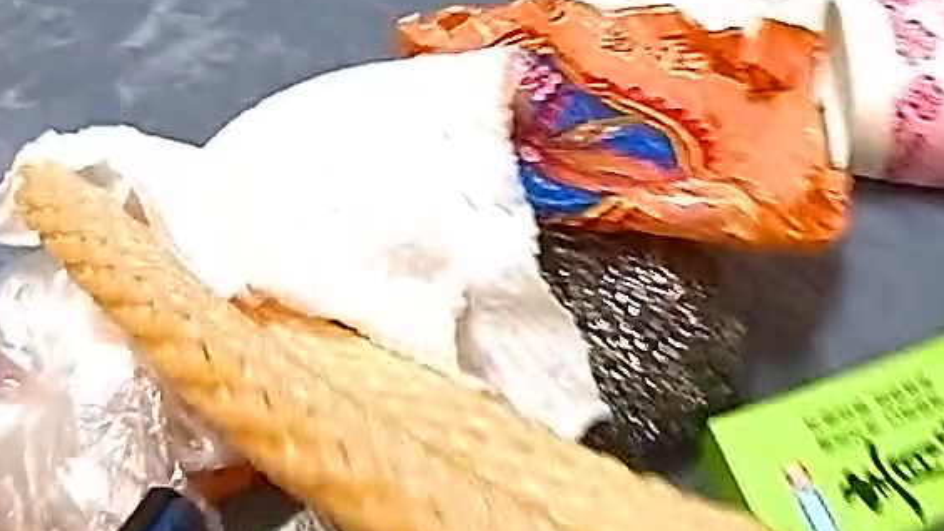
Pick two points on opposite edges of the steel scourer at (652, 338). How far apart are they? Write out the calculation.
Real span ≈ 5.0 cm
Endpoints: (626, 237), (685, 465)
Span in pixels = √((685 - 626)² + (465 - 237)²) = 236 px
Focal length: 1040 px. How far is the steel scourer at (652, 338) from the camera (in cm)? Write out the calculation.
Depth = focal length × real span / span in pixels = 1040 × 5.0 / 236 = 22.0 cm
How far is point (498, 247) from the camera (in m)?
0.206
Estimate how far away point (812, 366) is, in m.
0.254
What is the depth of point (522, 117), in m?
0.224
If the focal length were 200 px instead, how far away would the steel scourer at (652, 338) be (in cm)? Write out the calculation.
Depth = focal length × real span / span in pixels = 200 × 5.0 / 236 = 4.2 cm
